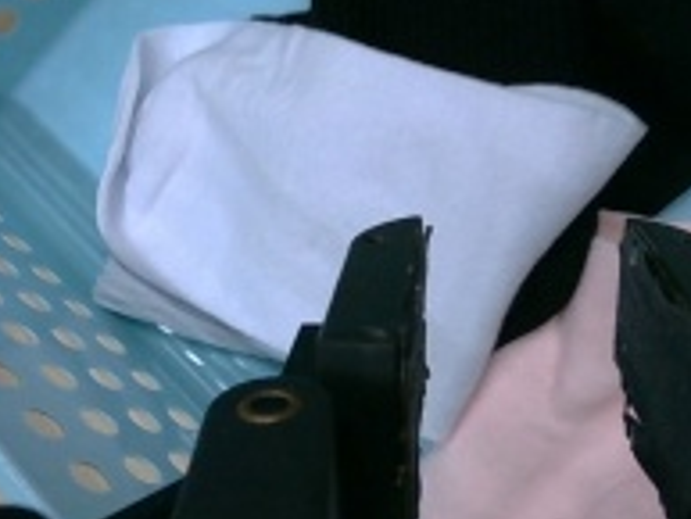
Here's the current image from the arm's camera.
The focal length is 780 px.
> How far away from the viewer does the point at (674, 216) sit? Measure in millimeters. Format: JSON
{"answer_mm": 189}
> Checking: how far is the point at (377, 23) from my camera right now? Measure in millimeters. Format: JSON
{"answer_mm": 205}
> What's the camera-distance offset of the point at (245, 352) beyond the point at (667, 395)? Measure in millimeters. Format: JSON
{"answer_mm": 141}
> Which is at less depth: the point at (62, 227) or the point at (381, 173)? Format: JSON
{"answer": "point at (381, 173)"}
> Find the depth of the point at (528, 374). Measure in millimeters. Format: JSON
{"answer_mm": 177}
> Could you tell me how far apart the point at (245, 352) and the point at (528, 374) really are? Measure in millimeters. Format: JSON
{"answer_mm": 82}
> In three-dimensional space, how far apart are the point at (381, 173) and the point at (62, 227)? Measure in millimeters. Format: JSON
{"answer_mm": 118}
